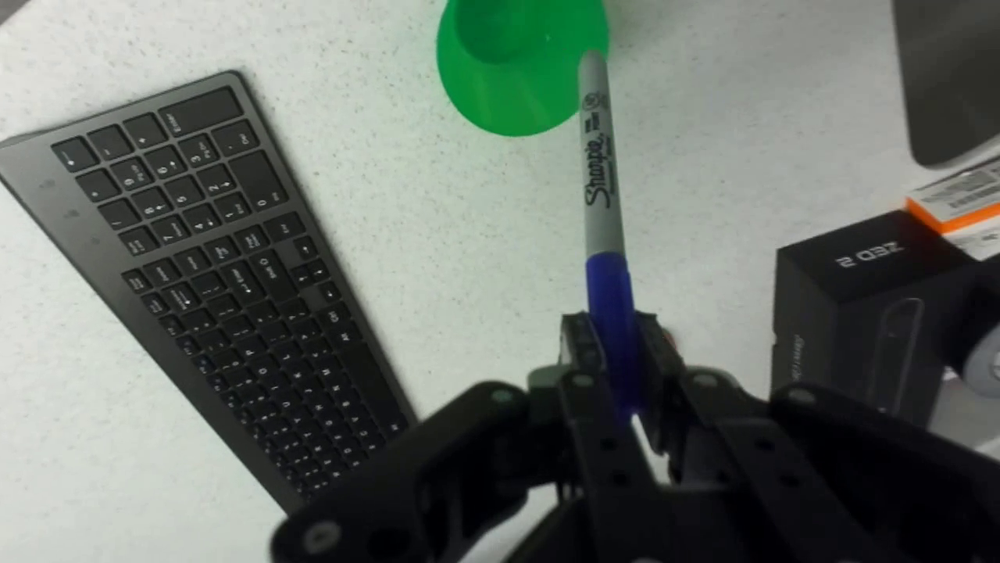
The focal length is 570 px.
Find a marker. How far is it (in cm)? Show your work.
Pixel: (609, 282)
Edge pixels: (586, 235), (623, 231)
Apparent size = √((623 − 586)² + (235 − 231)²) = 37 px
Actual size ≈ 1.2 cm
Distance from the camera = focal length × actual size / apparent size = 570 × 1.2 / 37 = 18.5 cm
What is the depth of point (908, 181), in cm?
42.9
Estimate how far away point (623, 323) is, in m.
0.163
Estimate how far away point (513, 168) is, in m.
0.368
